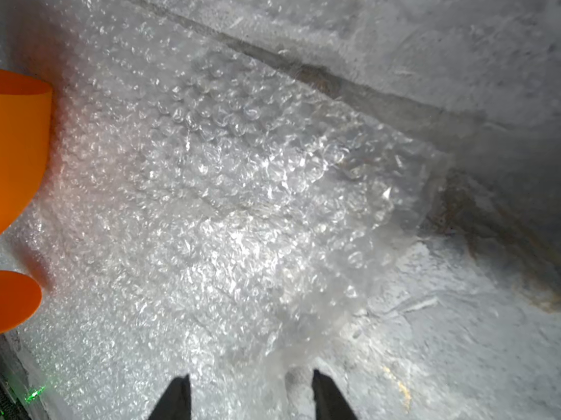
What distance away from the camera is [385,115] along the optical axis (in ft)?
0.424

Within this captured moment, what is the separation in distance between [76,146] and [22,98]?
39 mm

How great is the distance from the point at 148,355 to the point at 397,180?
0.596 ft

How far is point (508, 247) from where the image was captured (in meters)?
0.120

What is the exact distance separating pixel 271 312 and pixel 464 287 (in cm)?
8.3

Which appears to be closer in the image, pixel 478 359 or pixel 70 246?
pixel 478 359

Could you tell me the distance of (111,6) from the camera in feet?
0.598

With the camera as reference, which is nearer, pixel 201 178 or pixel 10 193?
pixel 201 178

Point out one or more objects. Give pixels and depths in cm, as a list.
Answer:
- grey marbled table (522, 382): 12.5 cm

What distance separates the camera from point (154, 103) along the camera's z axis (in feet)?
0.586

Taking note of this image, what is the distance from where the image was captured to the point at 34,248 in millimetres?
267

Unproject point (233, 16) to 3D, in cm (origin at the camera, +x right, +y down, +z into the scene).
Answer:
(-2.1, -8.0, 14.9)

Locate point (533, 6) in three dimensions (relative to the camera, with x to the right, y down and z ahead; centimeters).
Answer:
(7.4, -5.6, 10.6)

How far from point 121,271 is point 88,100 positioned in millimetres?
102

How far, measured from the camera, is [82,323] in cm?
24.7

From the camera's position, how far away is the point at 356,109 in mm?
133

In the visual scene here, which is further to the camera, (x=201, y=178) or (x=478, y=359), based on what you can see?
(x=201, y=178)

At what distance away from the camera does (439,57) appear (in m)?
0.119
